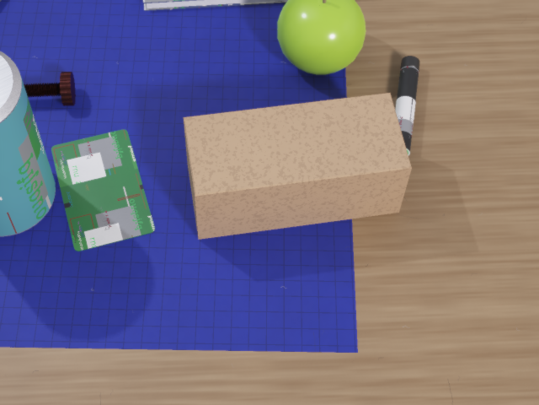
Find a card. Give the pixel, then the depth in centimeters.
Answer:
[102, 190], 64.0 centimeters

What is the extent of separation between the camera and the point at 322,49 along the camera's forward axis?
0.653 metres

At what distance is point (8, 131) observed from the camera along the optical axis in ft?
1.755

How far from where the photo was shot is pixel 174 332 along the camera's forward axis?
590 mm

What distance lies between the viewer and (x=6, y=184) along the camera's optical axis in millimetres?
569

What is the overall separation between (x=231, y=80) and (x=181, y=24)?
2.56 inches

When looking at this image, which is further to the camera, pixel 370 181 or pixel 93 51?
pixel 93 51

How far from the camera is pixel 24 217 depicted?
60.6 centimetres

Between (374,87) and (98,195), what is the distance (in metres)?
0.214

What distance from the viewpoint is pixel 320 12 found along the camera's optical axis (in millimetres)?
650

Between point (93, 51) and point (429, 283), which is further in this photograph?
point (93, 51)

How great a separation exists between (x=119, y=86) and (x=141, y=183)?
0.280 feet

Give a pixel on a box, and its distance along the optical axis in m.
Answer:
(296,164), 0.587 m

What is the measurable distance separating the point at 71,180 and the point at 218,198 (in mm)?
121

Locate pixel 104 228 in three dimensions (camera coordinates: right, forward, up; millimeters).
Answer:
(-109, 625, -17)

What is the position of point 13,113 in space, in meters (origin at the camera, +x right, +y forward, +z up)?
(-0.144, 0.531, 0.050)

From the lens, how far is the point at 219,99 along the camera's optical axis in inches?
26.84

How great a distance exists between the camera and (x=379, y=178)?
1.947ft
